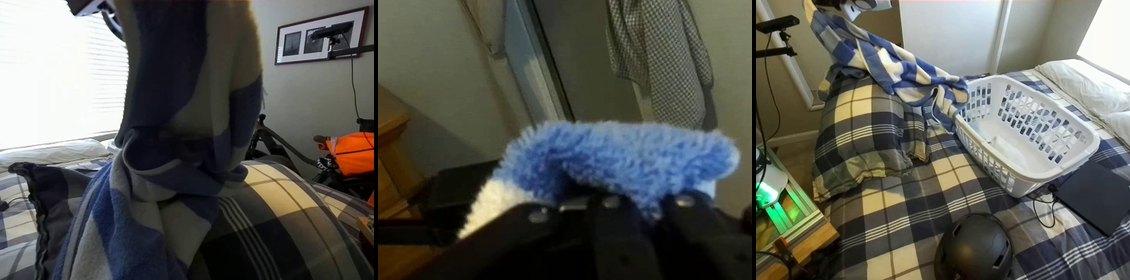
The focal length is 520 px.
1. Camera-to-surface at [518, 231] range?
Around 4.5in
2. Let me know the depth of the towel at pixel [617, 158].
Around 5.4in
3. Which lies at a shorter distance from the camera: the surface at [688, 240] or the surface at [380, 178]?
The surface at [688, 240]
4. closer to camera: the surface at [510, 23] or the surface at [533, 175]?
The surface at [533, 175]
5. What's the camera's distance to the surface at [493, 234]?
Around 4.5in
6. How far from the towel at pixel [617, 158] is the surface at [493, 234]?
Around 1.6in
